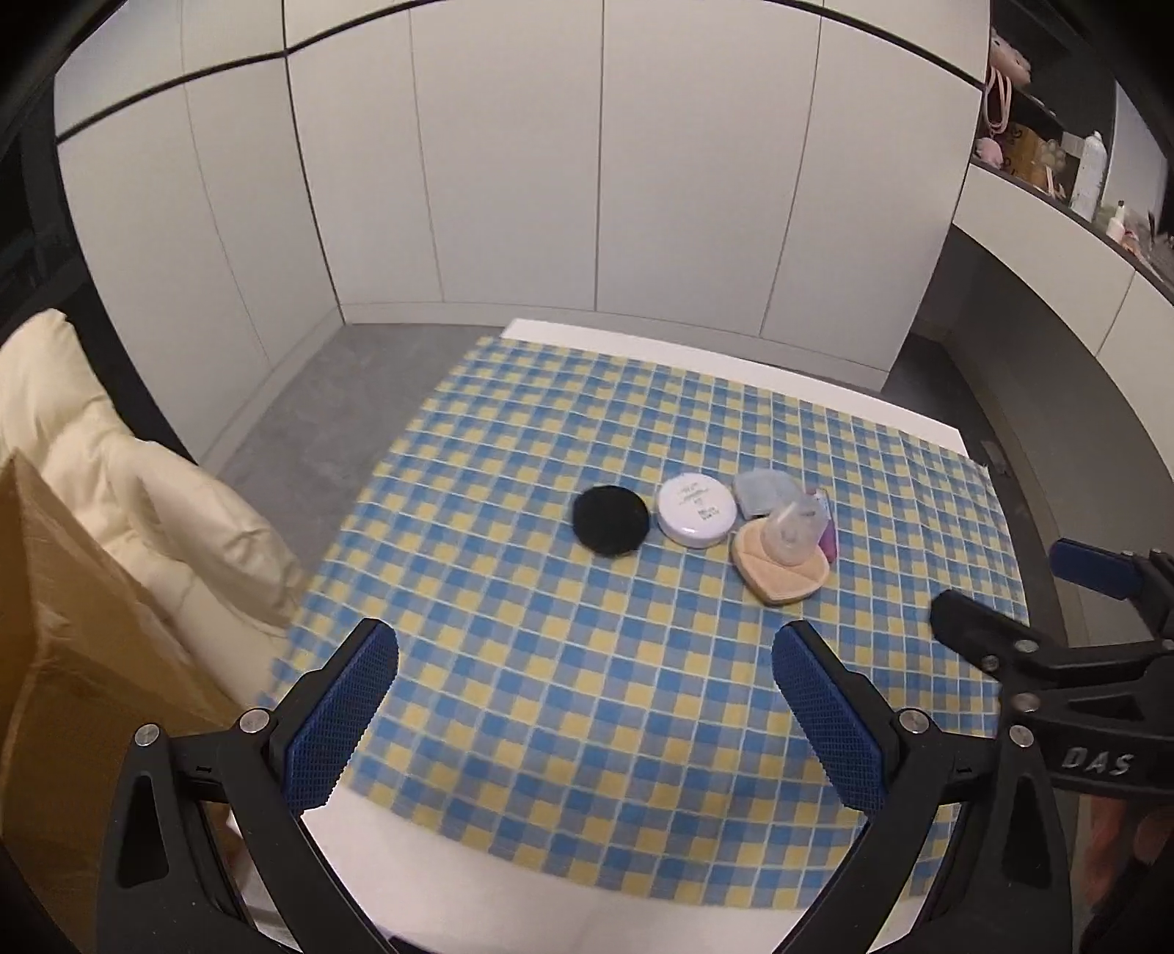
Relative to the photo, should the blue-and-yellow checked cloth at pixel (558,661) be pushed down or up so it arrives at the white round compact? -> up
Please state how far the small purple bottle at pixel (828,540) has to travel left/right, up/down and forward/back, in directions relative to the camera, to get to the blue-and-yellow checked cloth at pixel (558,661). Give it in cm. Round it. -> 19 cm to the left, 7 cm down, 4 cm back
In the wrist camera image, does the beige heart-shaped sponge need to be moved right or left to be at the blue-and-yellow checked cloth at pixel (558,661)? -> left
